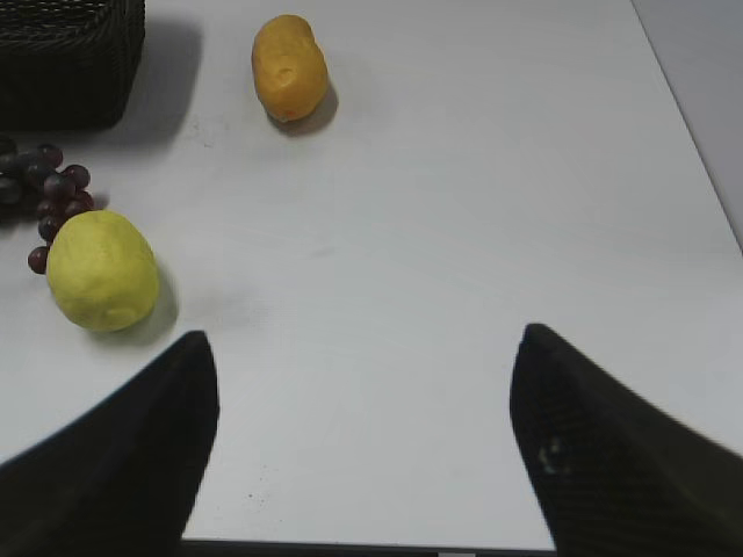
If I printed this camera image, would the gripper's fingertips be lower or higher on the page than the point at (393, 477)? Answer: higher
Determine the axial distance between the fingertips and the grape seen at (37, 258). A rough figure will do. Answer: 0.26 m
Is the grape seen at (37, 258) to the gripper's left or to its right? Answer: left
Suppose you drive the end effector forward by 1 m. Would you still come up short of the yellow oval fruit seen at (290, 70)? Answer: no
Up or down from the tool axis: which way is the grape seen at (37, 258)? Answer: down
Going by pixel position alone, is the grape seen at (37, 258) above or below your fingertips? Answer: above
